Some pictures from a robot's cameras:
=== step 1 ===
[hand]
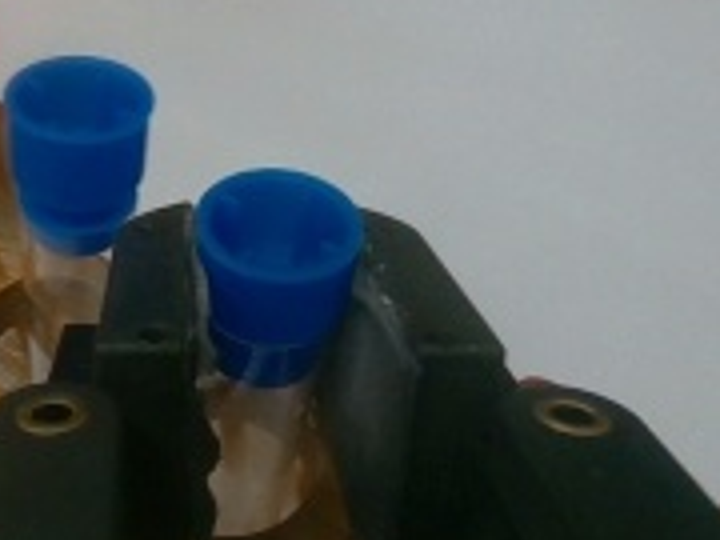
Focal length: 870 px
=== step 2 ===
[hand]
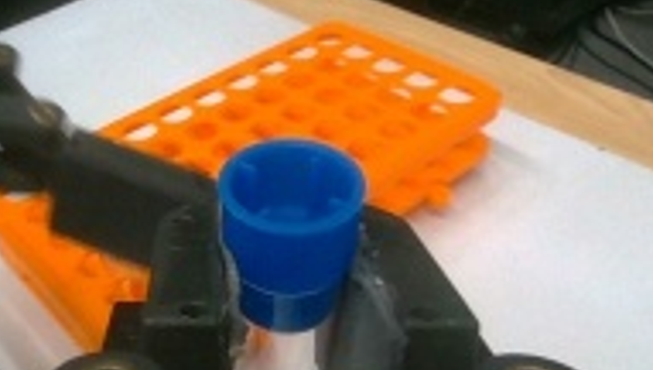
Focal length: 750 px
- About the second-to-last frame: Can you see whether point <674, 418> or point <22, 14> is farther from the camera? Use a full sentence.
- Between point <674, 418> and point <22, 14>, the one lying at greater depth is point <22, 14>.
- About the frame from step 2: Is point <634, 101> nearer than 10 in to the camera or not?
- no
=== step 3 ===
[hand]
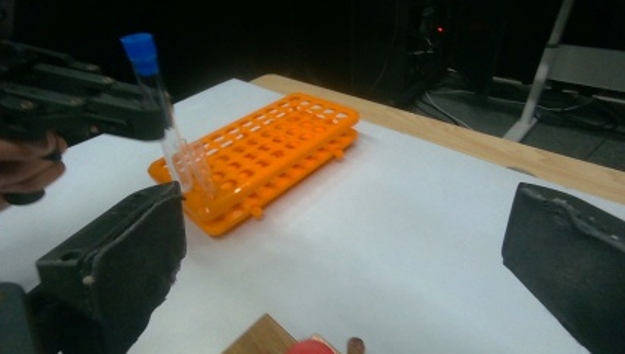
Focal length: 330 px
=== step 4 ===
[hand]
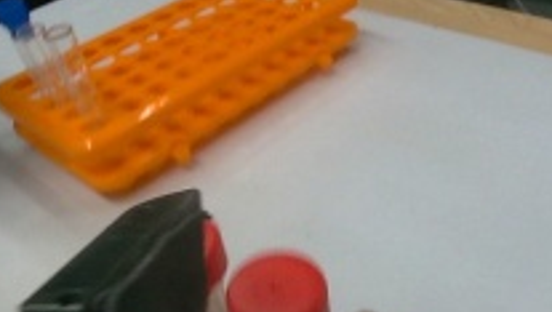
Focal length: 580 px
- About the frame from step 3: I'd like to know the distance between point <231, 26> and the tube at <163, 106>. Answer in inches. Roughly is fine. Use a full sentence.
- Between point <231, 26> and the tube at <163, 106>, the distance is 54 in.
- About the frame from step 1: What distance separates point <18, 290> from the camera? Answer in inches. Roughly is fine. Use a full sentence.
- The z-distance from the camera to point <18, 290> is 5 in.
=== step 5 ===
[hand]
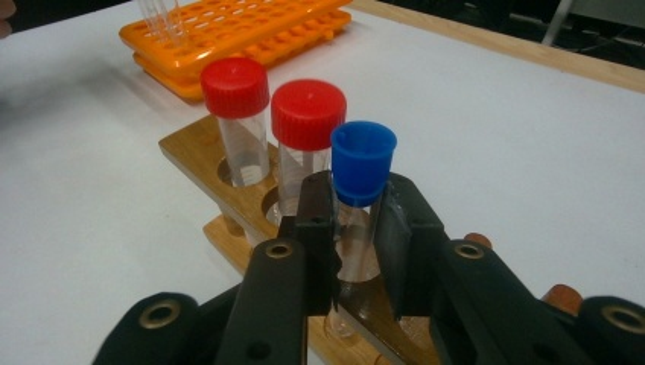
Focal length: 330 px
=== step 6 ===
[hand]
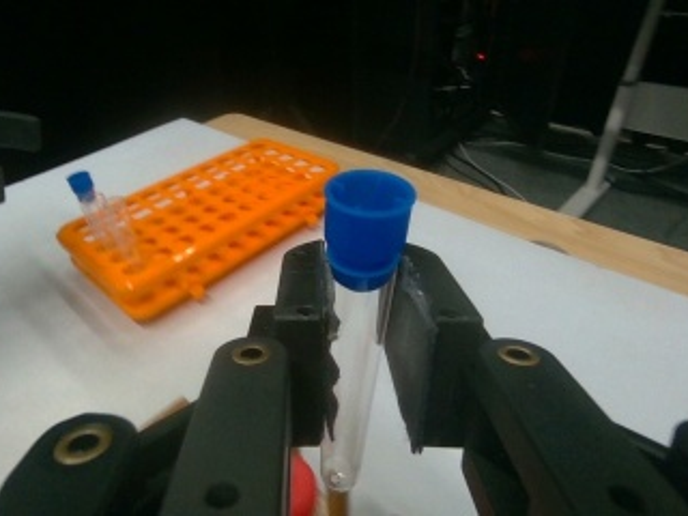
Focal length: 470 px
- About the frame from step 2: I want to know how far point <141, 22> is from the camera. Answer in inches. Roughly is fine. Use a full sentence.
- From where the picture was taken, point <141, 22> is about 22 in away.
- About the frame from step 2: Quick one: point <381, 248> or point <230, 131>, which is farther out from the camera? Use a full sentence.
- For point <230, 131> versus point <381, 248>, the deeper object is point <230, 131>.
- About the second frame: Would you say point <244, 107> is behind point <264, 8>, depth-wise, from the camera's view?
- no
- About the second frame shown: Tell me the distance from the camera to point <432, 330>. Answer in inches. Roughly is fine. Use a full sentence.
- The depth at point <432, 330> is 3 in.
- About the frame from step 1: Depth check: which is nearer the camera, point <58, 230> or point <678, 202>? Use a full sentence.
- Weighing point <58, 230> against point <678, 202> for camera distance, the nearer is point <58, 230>.
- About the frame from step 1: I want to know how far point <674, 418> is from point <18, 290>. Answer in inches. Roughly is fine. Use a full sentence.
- The direct distance between point <674, 418> and point <18, 290> works out to 7 in.
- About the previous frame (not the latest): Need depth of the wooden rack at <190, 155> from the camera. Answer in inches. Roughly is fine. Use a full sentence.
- The wooden rack at <190, 155> sits 6 in from the camera.
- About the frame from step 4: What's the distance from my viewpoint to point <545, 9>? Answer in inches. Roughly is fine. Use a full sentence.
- The z-distance from the camera to point <545, 9> is 72 in.
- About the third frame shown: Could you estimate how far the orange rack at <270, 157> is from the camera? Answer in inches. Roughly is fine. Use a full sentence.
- Relative to the camera, the orange rack at <270, 157> sits at a depth of 14 in.
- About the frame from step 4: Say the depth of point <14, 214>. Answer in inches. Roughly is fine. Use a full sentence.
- The distance from the camera to point <14, 214> comes out to 15 in.
